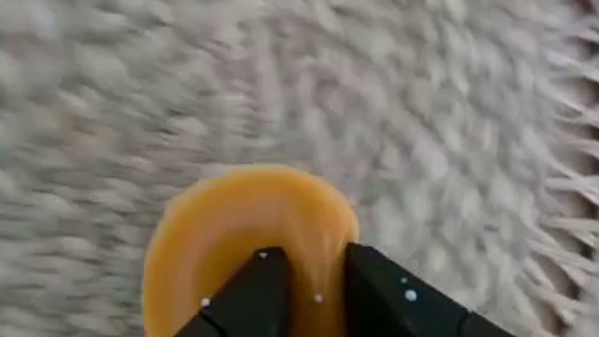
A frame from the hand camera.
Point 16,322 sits 10.8 centimetres from the camera.
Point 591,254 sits 20.5 centimetres from the camera.
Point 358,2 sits 16.3 centimetres from the camera.
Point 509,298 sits 18.2 centimetres from the camera.
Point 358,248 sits 10.3 centimetres from the camera.
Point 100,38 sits 12.4 centimetres from the camera.
